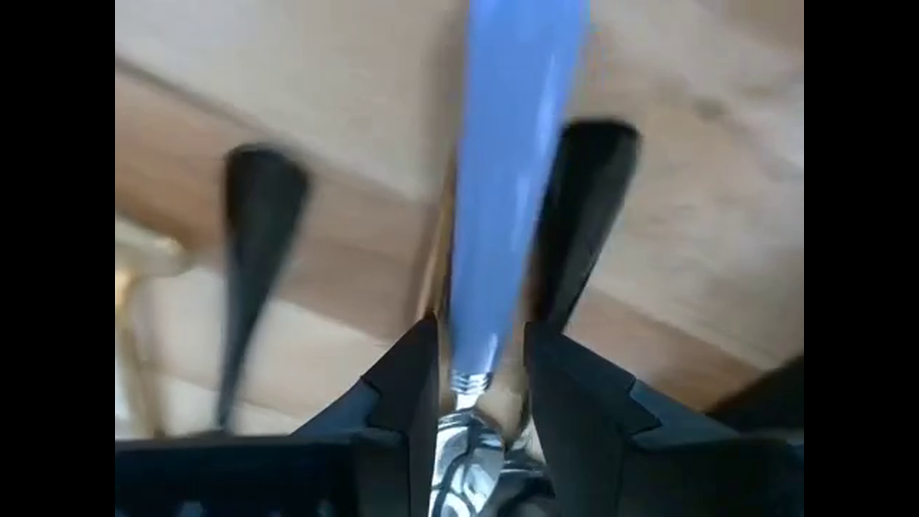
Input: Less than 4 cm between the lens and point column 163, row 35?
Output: nope
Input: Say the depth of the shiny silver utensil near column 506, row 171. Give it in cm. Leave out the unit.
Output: 8.0
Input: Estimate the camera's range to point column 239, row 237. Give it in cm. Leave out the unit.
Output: 10.3
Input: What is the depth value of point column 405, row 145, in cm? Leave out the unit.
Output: 8.9
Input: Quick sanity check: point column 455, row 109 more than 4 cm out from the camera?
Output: yep
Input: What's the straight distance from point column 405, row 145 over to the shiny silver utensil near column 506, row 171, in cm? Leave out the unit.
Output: 2.2
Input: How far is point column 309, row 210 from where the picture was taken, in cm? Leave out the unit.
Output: 10.0
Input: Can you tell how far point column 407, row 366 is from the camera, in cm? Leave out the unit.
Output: 7.8
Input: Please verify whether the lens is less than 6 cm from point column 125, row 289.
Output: nope
